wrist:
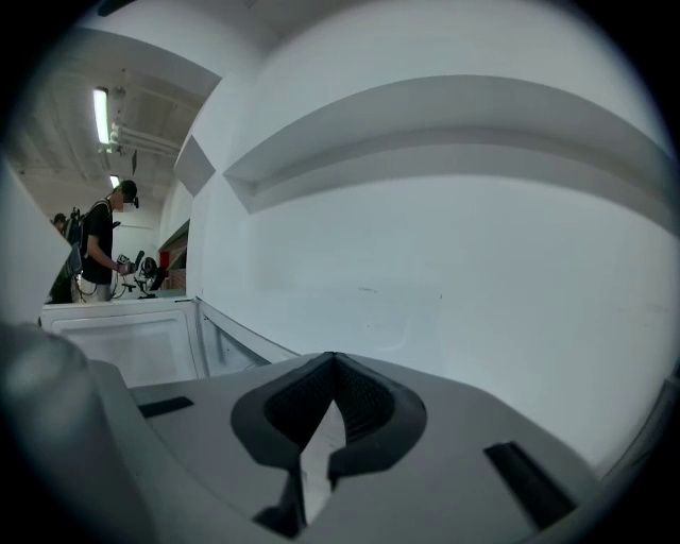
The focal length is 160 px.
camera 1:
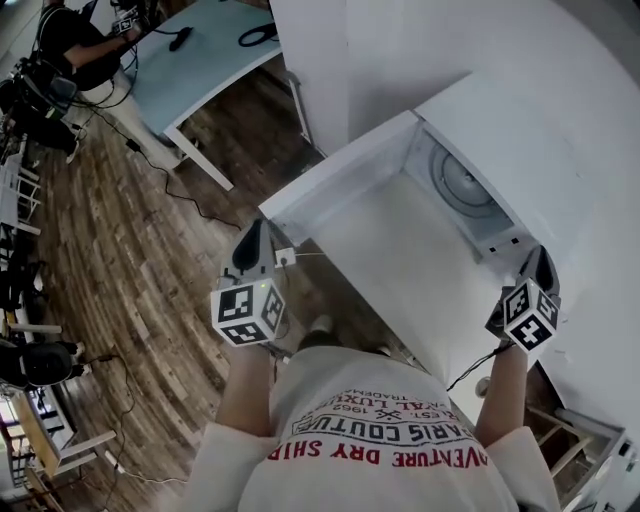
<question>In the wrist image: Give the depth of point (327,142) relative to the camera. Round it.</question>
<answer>16 in</answer>
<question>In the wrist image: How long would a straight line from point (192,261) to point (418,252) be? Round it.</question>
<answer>36 in</answer>
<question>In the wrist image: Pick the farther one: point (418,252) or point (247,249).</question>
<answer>point (247,249)</answer>
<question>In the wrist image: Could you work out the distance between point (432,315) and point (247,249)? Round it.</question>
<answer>29 in</answer>
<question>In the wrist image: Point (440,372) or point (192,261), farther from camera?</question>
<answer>point (192,261)</answer>
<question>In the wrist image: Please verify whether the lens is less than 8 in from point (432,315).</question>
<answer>no</answer>
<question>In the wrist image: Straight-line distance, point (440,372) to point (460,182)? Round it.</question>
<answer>17 in</answer>
